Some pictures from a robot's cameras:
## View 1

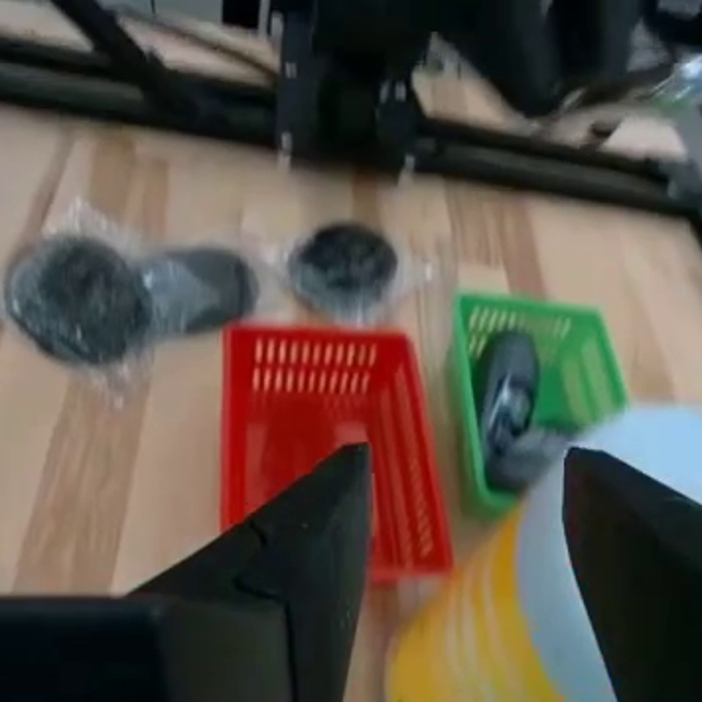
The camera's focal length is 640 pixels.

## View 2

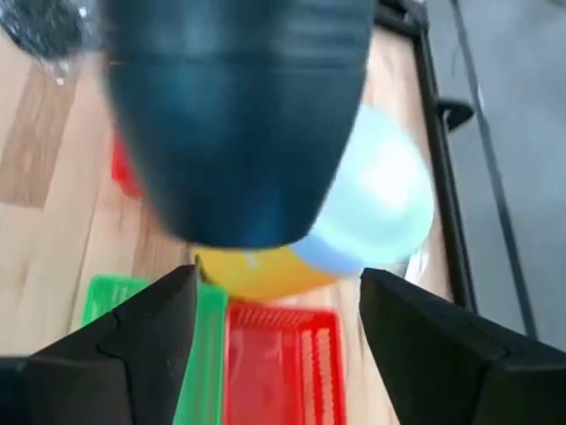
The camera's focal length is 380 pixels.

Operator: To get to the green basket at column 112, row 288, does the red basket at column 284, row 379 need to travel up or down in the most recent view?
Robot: Up.
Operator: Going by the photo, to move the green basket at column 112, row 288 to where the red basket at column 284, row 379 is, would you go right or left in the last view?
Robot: Right.
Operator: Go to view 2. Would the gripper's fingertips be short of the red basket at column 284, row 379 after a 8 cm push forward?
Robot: Yes.
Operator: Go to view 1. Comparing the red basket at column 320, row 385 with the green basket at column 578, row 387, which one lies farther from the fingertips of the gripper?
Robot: The green basket.
